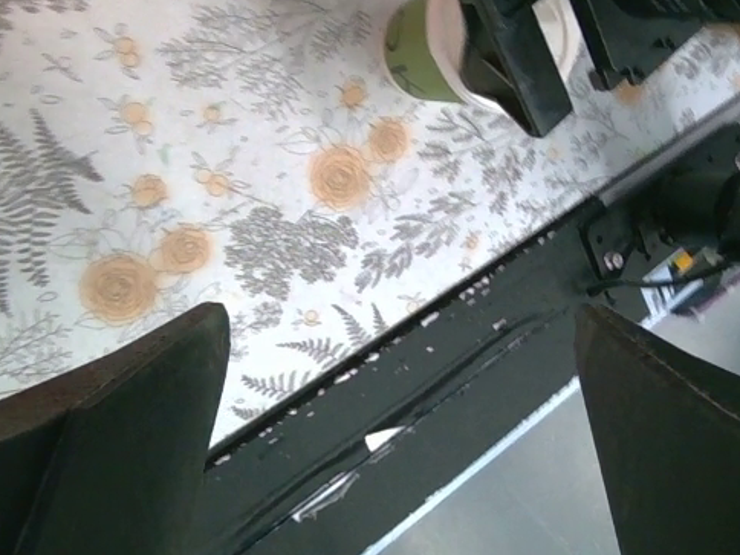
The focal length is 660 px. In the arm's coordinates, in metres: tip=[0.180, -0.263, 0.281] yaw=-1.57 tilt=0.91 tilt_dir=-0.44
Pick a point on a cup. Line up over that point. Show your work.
Cup: pixel (427, 23)
Spot straight below the gripper: (190, 227)
Offset right in the picture ≈ 0.099 m
Offset up in the picture ≈ 0.107 m
Picture right, in the arm's axes = (cos(yaw), sin(yaw)) = (cos(-1.57), sin(-1.57)) = (0.001, -1.000)
Picture up, in the arm's axes = (-sin(yaw), cos(yaw)) = (1.000, 0.001)
Move = offset right × picture right + offset up × picture up = 0.099 × (0.001, -1.000) + 0.107 × (1.000, 0.001) = (0.107, -0.099) m
Goal = tip + move = (0.180, -0.263) + (0.107, -0.099) = (0.287, -0.362) m
Length of the move = √(0.107² + (-0.099)²) = 0.146 m
Lined up before the move (within 0.02 m)? 0.146 ≥ 0.02, so no
